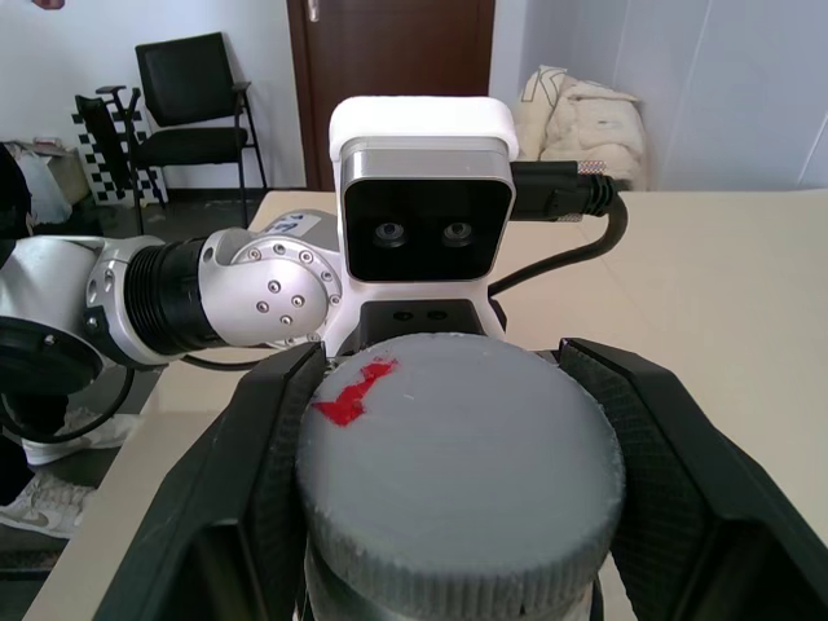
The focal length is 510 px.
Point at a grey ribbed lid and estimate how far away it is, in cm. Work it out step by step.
Location: (463, 498)
Edges: (298, 476), (622, 476)
Apparent span = 622 - 298 = 324 px
Physical span: about 4.5 cm
Depth = focal length * physical span / apparent span = 510 * 4.5 / 324 = 7.1 cm
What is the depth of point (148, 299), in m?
0.229
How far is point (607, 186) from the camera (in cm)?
14.5
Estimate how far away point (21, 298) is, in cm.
22.8
